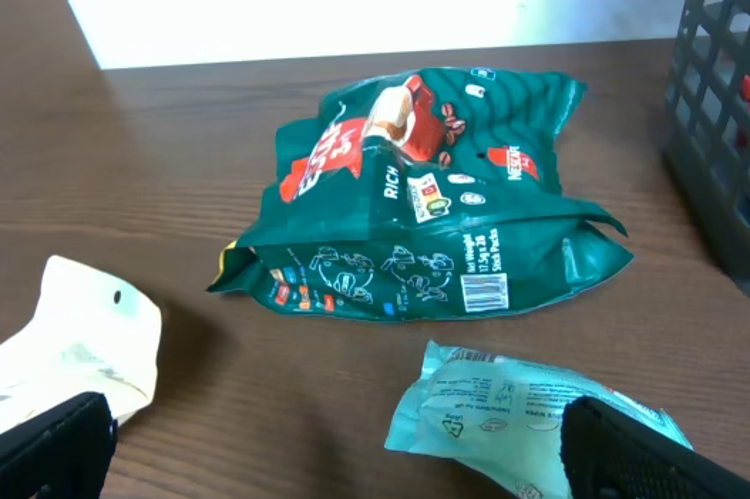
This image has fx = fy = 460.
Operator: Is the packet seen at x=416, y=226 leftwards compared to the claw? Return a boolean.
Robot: False
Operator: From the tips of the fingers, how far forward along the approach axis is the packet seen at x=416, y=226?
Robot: 14.4 cm in the pointing direction.
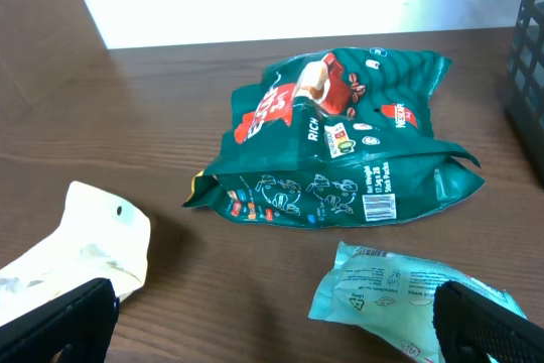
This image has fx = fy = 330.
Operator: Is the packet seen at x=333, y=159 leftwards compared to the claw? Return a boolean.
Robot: False
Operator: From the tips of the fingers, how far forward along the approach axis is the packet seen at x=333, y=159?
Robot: 14.4 cm in the pointing direction.
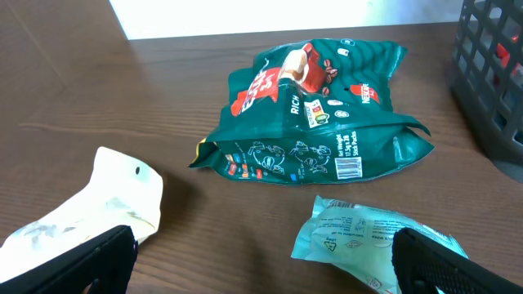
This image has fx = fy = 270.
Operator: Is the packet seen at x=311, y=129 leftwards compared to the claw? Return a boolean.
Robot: False
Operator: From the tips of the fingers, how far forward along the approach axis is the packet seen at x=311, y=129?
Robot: 14.4 cm in the pointing direction.
